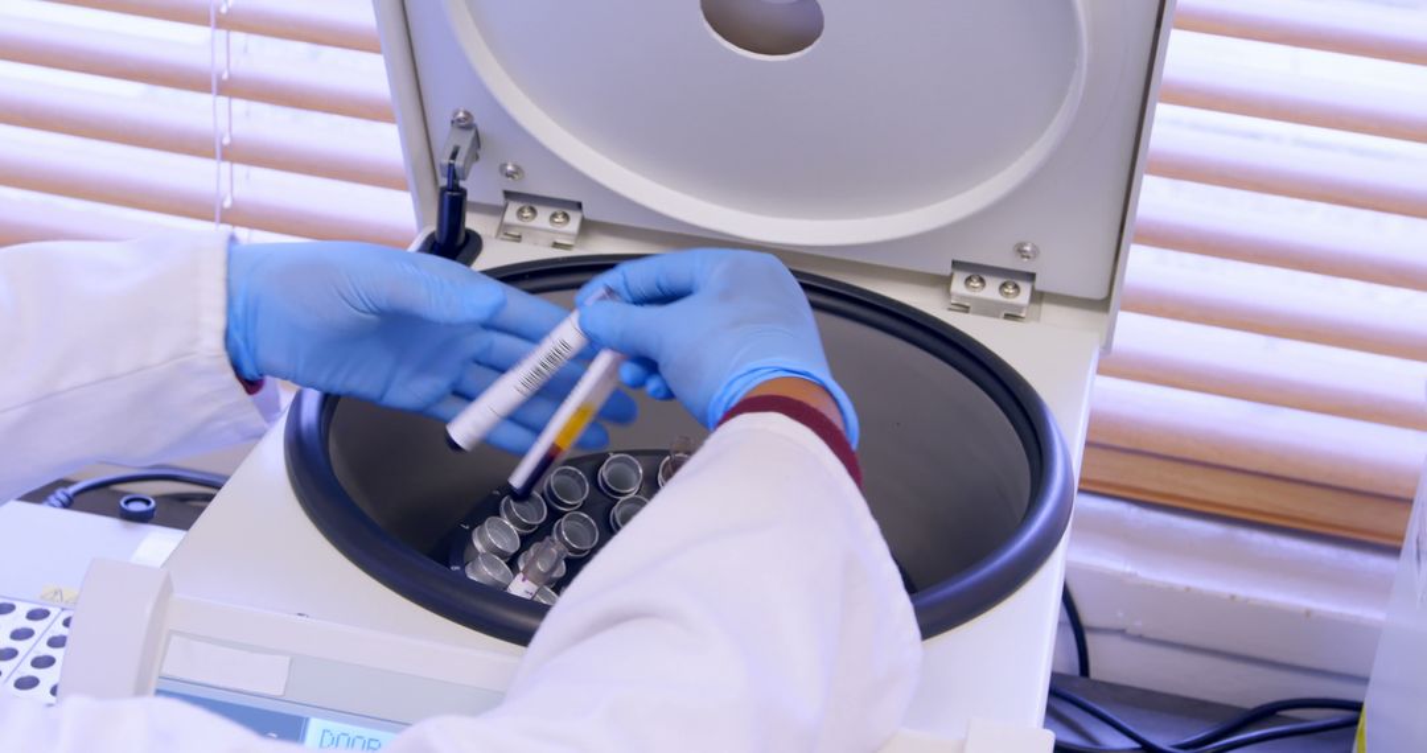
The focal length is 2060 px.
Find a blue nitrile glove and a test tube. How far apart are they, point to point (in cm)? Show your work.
Blue nitrile glove: at (393, 330), depth ≈ 101.7 cm
Test tube: at (521, 379), depth ≈ 97.4 cm
Gap in the image plane ≈ 7.2 cm
Depth gap = 101.7 − 97.4 = 4.3 cm
Straight-line distance = √(gap in the image plane² + depth gap²) = √(7.2² + 4.3²) = 8.4 cm
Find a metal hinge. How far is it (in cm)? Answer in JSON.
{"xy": [991, 291], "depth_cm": 104.9}
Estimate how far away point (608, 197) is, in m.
1.071
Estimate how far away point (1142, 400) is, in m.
1.269
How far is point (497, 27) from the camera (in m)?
1.017
